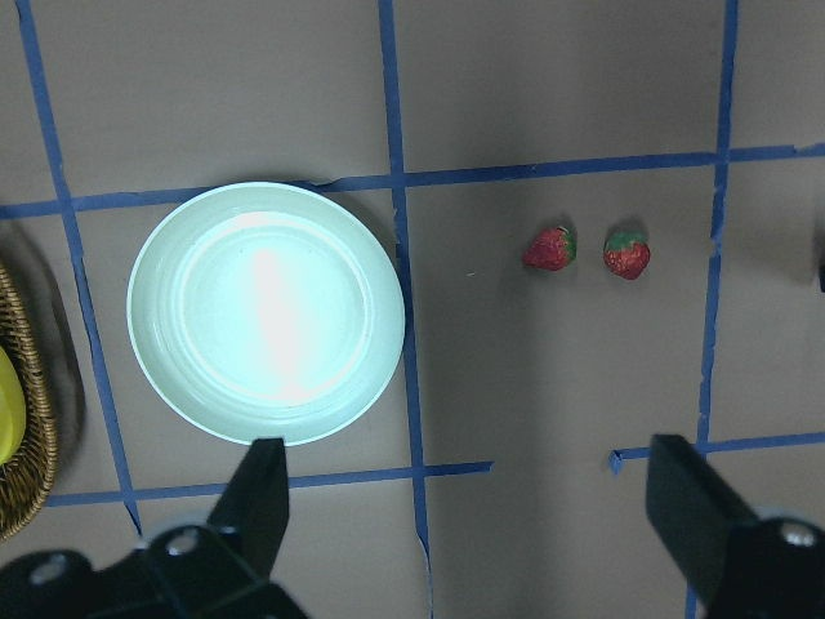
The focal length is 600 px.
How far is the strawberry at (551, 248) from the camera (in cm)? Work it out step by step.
True span ~ 3.2 cm
Edge pixels: (530, 248), (575, 248)
Apparent span = 575 - 530 = 45 px
Depth = focal length * true span / apparent span = 600 * 3.2 / 45 = 42.7 cm
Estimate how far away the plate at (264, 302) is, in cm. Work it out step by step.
True span ~ 19.7 cm
Edge pixels: (128, 314), (404, 314)
Apparent span = 404 - 128 = 276 px
Depth = focal length * true span / apparent span = 600 * 19.7 / 276 = 42.8 cm
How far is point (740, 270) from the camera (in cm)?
46.6
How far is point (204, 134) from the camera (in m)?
0.420
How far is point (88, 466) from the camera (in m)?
0.484
